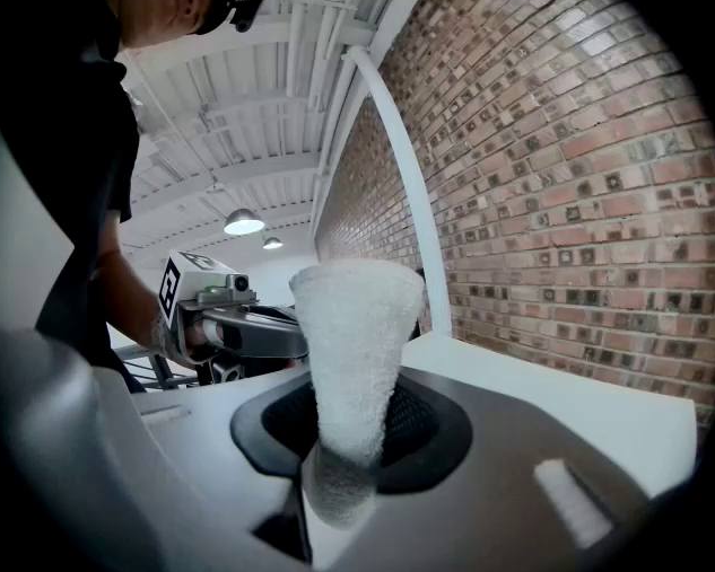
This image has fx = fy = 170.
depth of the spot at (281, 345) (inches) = 4.6
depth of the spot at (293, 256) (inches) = 186.6
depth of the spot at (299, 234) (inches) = 187.5
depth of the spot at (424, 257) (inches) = 28.6
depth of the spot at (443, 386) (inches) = 2.8
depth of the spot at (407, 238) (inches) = 42.1
